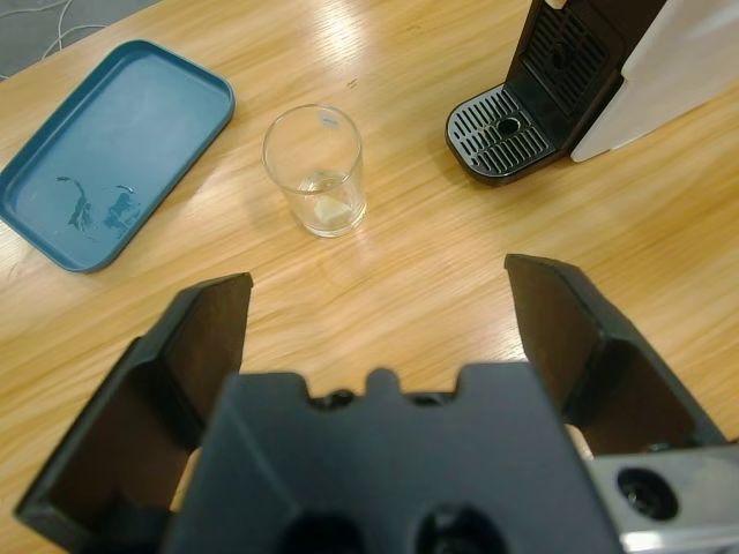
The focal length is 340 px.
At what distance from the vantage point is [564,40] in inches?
9.34

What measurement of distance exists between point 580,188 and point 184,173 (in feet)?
1.235

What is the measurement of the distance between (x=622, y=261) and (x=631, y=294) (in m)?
0.030

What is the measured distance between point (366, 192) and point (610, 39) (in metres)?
0.203

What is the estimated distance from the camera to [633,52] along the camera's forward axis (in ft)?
0.657

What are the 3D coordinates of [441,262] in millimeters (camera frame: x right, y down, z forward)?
(58, -33, 307)

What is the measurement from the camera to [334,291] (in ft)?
1.003

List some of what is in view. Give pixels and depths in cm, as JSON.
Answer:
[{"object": "tumbler", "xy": [314, 170], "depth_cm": 33.3}]

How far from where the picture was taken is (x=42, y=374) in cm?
30.0

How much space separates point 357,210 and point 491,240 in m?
0.123

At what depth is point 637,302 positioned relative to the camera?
0.950ft

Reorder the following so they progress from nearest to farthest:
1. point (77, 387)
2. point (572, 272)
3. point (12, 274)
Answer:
point (572, 272), point (77, 387), point (12, 274)

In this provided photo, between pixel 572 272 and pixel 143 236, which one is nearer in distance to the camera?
pixel 572 272

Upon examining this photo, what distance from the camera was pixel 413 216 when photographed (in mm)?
318

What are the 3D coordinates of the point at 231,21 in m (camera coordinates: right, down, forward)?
(-0.164, -0.313, 0.381)

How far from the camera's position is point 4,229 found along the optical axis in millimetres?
335

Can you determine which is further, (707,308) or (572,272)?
(707,308)

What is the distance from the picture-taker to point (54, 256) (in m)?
0.319
